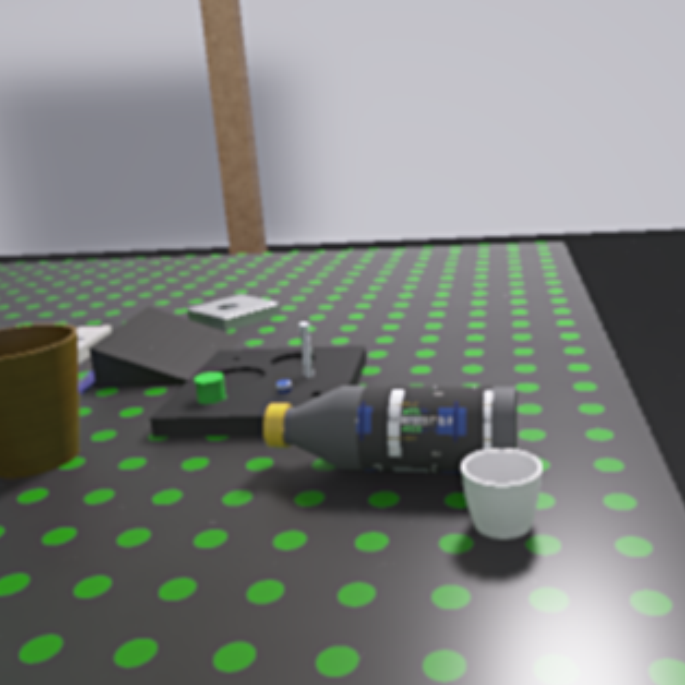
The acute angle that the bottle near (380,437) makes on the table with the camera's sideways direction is 14°.
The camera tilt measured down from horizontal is 17°.
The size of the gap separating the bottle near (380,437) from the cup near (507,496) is 18 millimetres.
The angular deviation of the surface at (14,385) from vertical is 8°.
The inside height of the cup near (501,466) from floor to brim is 32 millimetres.
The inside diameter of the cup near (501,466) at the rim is 43 millimetres.
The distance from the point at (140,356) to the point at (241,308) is 206 millimetres.
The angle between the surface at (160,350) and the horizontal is 22°.
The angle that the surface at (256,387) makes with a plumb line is 85°.
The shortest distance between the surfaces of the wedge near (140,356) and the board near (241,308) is 26 millimetres.
